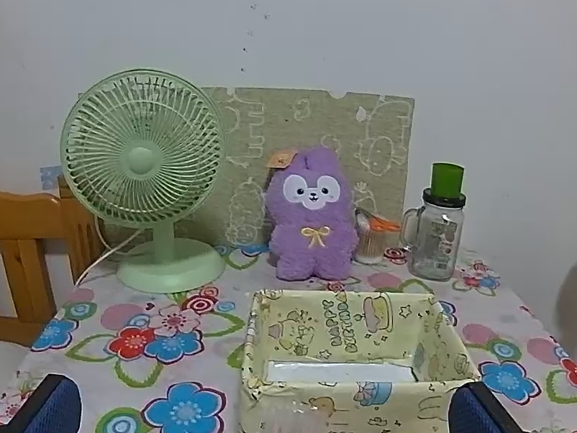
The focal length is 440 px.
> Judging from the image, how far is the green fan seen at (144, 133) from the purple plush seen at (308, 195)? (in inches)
11.3 in
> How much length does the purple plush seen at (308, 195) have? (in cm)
21.5 cm
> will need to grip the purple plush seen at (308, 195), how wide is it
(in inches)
5.3 in
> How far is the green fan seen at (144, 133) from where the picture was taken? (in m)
0.528 m
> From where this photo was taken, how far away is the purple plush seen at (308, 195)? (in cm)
70.0 cm
